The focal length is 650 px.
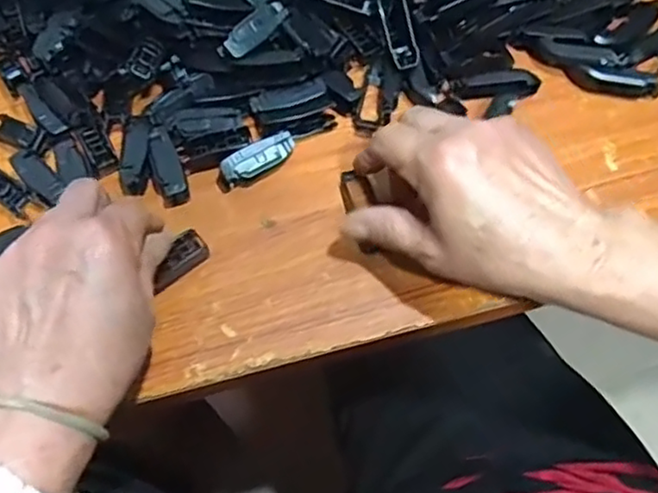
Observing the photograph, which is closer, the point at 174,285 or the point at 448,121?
the point at 448,121

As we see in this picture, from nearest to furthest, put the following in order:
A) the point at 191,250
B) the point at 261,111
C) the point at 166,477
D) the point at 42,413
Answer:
the point at 42,413 → the point at 191,250 → the point at 261,111 → the point at 166,477

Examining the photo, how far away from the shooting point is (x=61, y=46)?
412 mm

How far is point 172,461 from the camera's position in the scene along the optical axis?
2.832ft

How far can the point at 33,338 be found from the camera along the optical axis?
27.2 centimetres

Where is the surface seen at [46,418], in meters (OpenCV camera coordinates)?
(-0.116, 0.070, 0.258)

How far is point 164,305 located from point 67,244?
10.0cm

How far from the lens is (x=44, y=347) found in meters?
0.270

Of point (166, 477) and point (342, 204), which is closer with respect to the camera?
point (342, 204)

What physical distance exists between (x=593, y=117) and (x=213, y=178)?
0.801 feet

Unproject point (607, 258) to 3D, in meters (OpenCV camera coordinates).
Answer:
(0.126, 0.005, 0.304)

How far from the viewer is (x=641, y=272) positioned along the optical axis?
301 millimetres

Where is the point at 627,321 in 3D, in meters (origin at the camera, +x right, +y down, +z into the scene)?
(0.135, 0.034, 0.306)

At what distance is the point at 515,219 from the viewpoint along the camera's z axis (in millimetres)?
308

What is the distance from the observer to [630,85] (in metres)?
0.423

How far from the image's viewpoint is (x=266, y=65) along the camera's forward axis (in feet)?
1.338

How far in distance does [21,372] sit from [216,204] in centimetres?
16.8

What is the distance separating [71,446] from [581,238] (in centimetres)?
24.3

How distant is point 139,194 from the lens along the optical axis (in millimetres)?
402

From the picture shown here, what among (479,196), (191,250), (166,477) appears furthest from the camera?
(166,477)

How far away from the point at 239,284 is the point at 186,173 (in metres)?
0.084

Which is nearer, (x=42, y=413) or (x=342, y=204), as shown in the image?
(x=42, y=413)

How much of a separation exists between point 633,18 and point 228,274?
320mm
